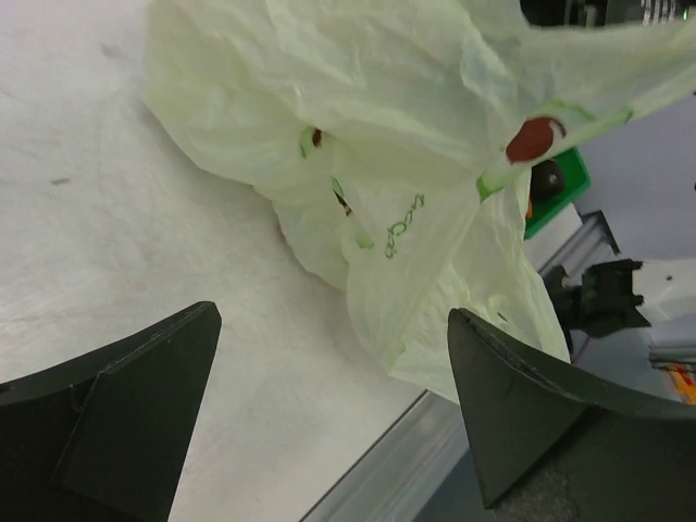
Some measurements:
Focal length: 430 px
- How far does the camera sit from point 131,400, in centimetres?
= 9.2
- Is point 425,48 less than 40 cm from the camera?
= yes
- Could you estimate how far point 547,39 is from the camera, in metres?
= 0.216
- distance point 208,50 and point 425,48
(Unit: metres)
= 0.154
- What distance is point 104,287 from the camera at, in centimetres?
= 32.9
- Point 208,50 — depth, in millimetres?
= 293
